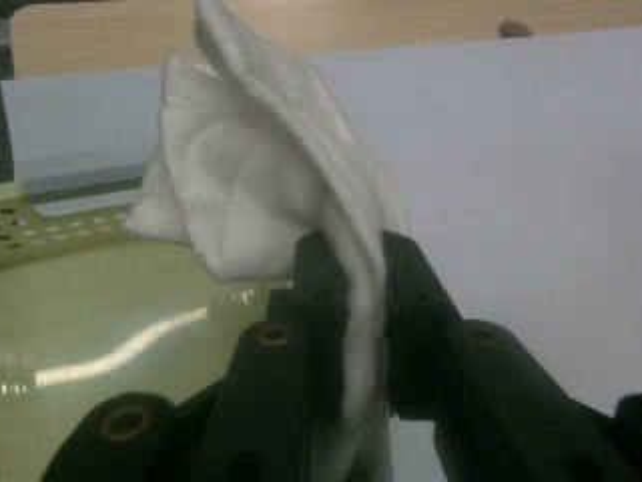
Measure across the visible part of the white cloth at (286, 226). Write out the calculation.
Physical size ~ 5.7 cm
Edge pixels: (217, 278), (377, 160)
Apparent size = sqrt((377 - 217)**2 + (278 - 160)**2) = 199 px
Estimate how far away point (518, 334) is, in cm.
38.4
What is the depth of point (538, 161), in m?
0.45
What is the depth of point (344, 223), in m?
0.10
